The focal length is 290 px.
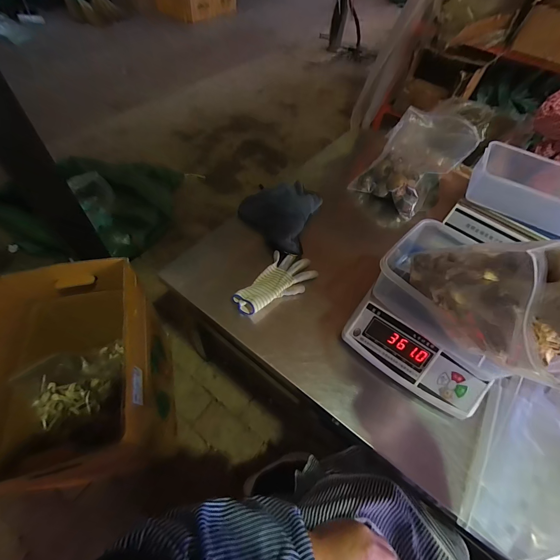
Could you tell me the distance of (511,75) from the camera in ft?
5.825

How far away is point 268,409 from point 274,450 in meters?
0.145

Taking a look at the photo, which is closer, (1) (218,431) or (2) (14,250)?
(1) (218,431)

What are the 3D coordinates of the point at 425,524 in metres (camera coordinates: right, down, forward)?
(0.257, 0.431, 0.506)

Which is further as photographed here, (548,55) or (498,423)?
(548,55)

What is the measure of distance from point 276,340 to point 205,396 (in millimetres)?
603

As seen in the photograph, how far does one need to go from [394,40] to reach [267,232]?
1767mm

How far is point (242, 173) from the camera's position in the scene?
5.785 feet

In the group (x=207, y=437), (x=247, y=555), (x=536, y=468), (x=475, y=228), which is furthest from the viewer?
(x=207, y=437)

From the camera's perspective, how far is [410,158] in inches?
37.40

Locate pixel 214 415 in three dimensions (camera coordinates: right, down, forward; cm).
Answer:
(-24.0, 49.6, 105.3)

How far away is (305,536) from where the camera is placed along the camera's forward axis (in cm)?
40.7

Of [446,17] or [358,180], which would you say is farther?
[446,17]

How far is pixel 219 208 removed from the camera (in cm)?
157.2

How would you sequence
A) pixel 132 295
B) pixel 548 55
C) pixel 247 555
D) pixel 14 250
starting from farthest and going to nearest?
pixel 14 250
pixel 548 55
pixel 132 295
pixel 247 555

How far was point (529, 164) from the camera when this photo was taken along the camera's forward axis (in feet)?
3.679

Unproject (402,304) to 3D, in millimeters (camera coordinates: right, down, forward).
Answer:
(240, 48, 561)

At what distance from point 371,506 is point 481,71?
7.378 feet

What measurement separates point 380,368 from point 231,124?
2071mm

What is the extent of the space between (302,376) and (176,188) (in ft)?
4.418

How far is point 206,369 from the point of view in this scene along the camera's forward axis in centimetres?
113.1

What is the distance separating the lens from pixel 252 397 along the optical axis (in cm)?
110.9

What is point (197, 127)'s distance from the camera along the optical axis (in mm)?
1984
